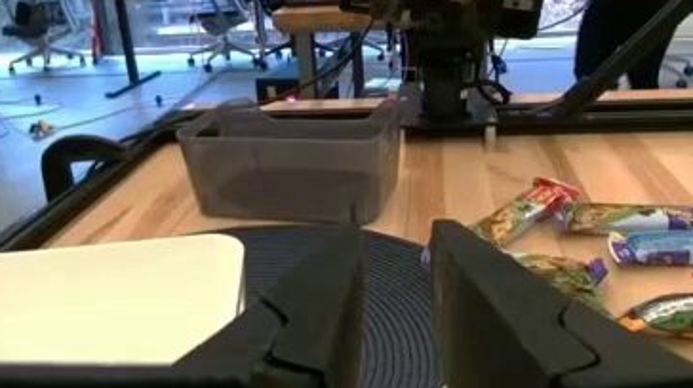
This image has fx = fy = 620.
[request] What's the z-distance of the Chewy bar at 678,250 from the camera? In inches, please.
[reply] 17.6
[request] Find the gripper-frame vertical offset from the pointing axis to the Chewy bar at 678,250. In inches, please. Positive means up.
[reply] -6.6
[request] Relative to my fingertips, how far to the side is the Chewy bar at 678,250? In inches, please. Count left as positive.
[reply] -9.2
